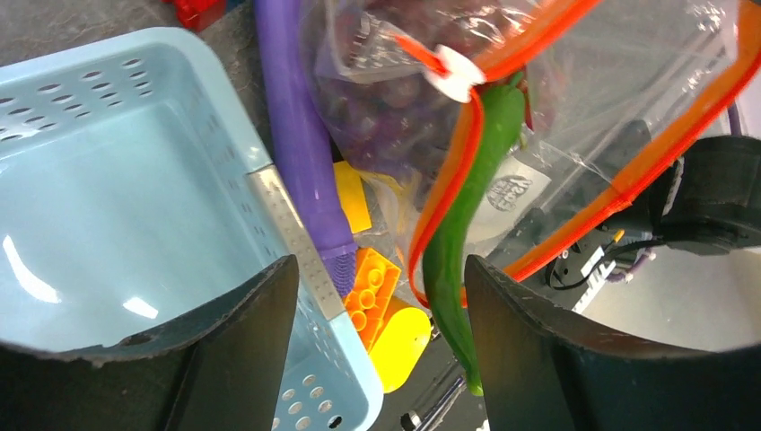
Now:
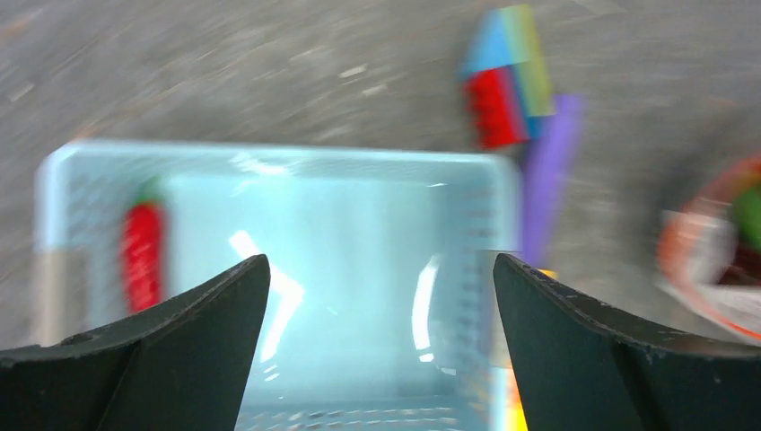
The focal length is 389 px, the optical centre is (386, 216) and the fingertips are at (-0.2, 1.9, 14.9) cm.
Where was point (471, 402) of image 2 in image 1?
[331, 360]
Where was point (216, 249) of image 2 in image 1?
out of view
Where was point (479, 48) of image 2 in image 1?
out of view
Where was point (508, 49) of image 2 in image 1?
out of view
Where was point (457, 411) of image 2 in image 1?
[319, 375]
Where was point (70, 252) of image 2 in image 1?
out of view
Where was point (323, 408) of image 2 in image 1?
out of view
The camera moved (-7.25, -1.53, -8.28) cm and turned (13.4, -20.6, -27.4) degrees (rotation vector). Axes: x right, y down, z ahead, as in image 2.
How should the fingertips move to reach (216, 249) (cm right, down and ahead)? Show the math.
In image 1: out of view, so can't triangulate
Depth by eye ≈ 32.0 cm
Right of the camera = (x - centre x) · depth / focal length = (216 - 386) · 32.0 / 389 = -14.0 cm
Down from the camera = (y - centre y) · depth / focal length = (249 - 216) · 32.0 / 389 = 2.7 cm
Offset = (right, down, depth) - fingertips = (-14.0, 2.7, 32.0) - (-0.2, 1.9, 14.9) = (-13.8, 0.8, 17.1) cm
Between the fingers? no
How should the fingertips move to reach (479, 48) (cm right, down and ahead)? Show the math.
In image 1: out of view, so can't triangulate
Depth by eye ≈ 31.7 cm
Right of the camera = (x - centre x) · depth / focal length = (479 - 386) · 31.7 / 389 = 7.6 cm
Down from the camera = (y - centre y) · depth / focal length = (48 - 216) · 31.7 / 389 = -13.7 cm
Offset = (right, down, depth) - fingertips = (7.6, -13.7, 31.7) - (-0.2, 1.9, 14.9) = (7.8, -15.6, 16.8) cm
Between the fingers? no
